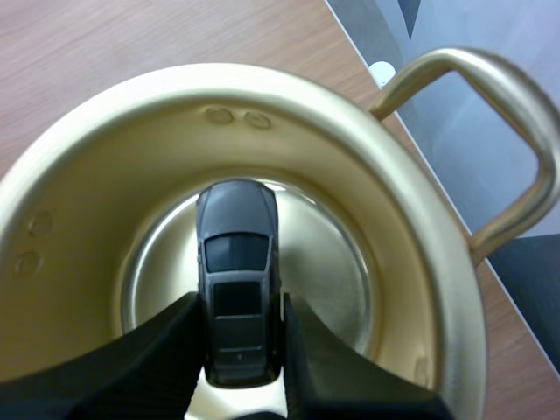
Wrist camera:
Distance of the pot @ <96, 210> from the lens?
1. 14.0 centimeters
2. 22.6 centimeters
1

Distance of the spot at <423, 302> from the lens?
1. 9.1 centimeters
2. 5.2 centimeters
1

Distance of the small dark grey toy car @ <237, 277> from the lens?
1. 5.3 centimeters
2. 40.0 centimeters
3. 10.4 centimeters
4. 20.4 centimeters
3

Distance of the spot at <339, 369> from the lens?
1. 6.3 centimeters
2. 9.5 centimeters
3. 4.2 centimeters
1

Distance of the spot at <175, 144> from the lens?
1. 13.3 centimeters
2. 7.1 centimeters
1

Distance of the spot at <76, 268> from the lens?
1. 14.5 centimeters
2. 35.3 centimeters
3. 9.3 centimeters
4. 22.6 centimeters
1

